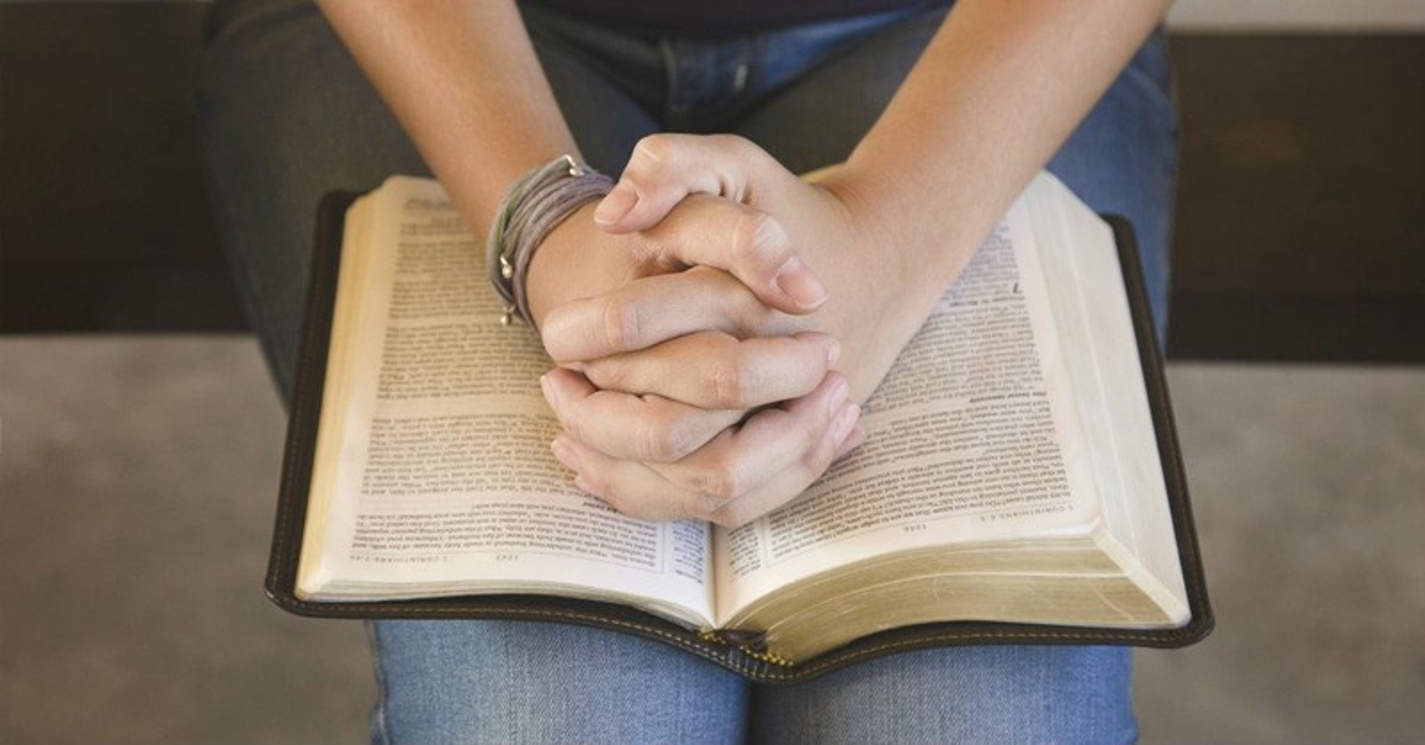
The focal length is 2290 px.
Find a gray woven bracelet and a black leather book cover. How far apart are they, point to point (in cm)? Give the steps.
Gray woven bracelet: pixel (535, 223), depth ≈ 78.0 cm
Black leather book cover: pixel (665, 628), depth ≈ 73.4 cm
Offset across the image ≈ 14.0 cm
Depth offset = 78.0 − 73.4 = 4.6 cm
Distance = √(offset across the image² + depth offset²) = √(14.0² + 4.6²) = 14.7 cm
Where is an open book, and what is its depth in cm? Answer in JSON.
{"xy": [809, 581], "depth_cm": 72.2}
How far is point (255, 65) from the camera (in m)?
0.93
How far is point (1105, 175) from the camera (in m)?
0.91
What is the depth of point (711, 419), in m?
0.73
